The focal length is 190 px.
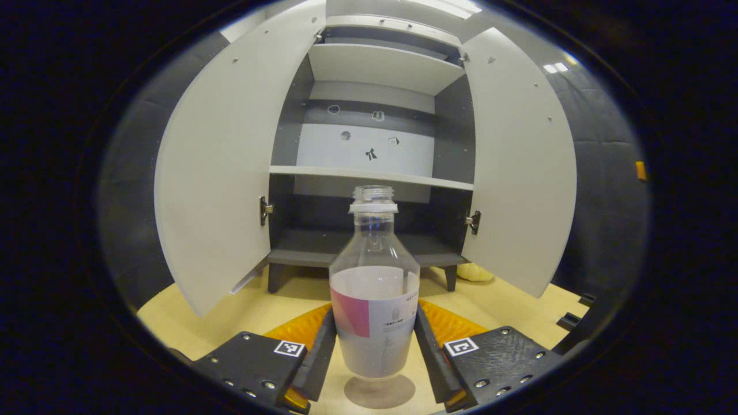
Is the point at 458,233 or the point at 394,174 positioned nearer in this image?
the point at 394,174

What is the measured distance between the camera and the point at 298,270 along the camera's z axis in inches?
19.26

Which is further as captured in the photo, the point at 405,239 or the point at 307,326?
the point at 405,239

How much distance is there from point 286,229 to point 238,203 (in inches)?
10.50

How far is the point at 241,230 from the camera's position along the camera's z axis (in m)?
0.245

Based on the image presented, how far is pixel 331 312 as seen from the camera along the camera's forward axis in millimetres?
118

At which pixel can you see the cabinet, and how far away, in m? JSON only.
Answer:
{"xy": [369, 144], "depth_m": 0.626}

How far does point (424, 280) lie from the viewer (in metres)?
0.494

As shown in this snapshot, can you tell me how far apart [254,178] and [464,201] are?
47.4 cm

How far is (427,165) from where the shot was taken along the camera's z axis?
2.230 feet

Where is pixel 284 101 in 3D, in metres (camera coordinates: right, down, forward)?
(-0.209, -0.304, 0.340)

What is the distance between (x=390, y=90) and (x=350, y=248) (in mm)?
753

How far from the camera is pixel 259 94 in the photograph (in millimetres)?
216

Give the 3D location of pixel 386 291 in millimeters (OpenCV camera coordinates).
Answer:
(9, 51, 93)

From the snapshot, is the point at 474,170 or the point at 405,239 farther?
the point at 405,239

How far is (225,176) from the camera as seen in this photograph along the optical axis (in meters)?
0.191

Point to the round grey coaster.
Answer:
[379,391]

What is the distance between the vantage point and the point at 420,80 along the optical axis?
1.662 feet

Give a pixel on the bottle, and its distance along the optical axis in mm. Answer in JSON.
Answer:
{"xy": [375, 299], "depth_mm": 91}

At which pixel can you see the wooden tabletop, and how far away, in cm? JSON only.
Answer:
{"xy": [242, 311], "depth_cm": 26.2}

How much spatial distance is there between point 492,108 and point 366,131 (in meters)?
0.439

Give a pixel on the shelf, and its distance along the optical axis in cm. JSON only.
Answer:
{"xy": [369, 175], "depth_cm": 33.9}
